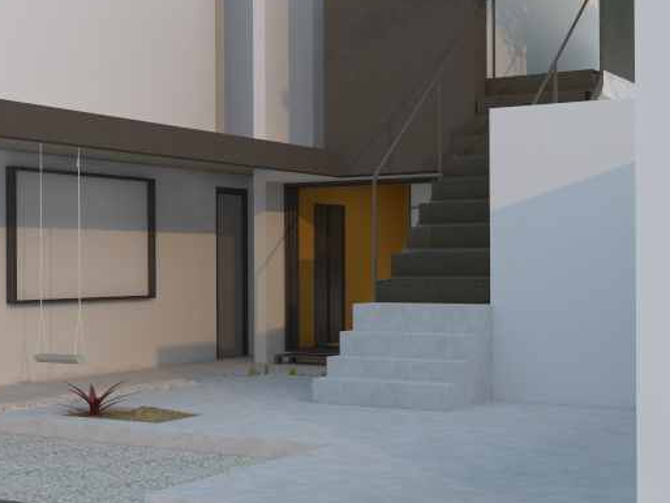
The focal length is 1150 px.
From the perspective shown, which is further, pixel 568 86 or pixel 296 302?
pixel 296 302

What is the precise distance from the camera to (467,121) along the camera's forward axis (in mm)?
11021

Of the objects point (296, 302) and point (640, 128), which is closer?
point (640, 128)

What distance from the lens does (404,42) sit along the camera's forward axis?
459 inches

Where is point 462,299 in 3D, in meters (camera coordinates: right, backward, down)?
(1.02, -9.13, 0.38)

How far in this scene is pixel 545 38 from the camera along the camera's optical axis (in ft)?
42.1

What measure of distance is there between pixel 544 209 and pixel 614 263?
0.68 meters

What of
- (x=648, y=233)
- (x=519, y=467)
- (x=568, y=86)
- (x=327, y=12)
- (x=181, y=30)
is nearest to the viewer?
(x=648, y=233)

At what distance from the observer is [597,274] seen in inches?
328

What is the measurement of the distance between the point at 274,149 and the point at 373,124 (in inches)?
49.3

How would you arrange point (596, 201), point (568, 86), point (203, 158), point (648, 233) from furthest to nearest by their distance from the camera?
1. point (568, 86)
2. point (203, 158)
3. point (596, 201)
4. point (648, 233)

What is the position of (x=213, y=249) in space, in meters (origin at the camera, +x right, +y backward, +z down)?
(-1.41, -13.47, -0.02)

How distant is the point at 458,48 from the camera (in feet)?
37.2

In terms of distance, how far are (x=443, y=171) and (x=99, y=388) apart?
3.69m

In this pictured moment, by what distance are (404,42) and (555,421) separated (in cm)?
529

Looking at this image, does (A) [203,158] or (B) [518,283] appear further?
(A) [203,158]

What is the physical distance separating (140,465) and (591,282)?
3.57m

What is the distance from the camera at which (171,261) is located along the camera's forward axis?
12851mm

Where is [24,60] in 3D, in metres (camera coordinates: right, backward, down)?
(-2.93, -11.10, -1.81)

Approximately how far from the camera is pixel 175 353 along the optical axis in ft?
42.3

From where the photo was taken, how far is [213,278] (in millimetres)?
13462

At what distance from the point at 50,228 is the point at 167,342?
2103mm

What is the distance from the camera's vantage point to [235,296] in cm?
1391
